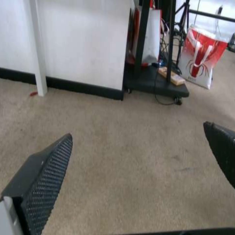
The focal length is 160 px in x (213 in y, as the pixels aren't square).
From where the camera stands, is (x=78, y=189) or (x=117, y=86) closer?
(x=78, y=189)

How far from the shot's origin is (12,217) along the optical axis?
0.230ft

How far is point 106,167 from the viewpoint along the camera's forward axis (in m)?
0.596

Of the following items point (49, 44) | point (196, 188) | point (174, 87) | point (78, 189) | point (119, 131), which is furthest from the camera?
point (174, 87)

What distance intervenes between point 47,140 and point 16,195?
0.630 meters

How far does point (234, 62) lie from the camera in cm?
198.2

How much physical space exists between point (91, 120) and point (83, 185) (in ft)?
0.943

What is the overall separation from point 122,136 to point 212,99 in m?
0.809

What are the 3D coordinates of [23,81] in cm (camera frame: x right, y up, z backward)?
(-53.8, 15.6, -93.3)

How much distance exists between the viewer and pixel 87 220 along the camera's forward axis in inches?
17.78

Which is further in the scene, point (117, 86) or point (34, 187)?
point (117, 86)

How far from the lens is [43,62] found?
83.7cm

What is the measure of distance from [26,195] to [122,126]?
702 mm

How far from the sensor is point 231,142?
3.41 inches

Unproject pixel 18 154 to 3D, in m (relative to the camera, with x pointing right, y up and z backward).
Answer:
(-0.360, -0.102, -0.586)

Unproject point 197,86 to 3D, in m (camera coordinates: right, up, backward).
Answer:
(0.655, 0.187, -1.259)

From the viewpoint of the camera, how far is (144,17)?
856mm

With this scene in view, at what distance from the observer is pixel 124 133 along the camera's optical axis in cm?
74.0

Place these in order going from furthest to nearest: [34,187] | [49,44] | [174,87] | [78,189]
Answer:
[174,87], [49,44], [78,189], [34,187]

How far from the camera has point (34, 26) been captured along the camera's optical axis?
2.363 feet

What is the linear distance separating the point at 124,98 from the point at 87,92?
0.731ft

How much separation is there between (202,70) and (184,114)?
462mm

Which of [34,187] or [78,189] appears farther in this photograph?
[78,189]
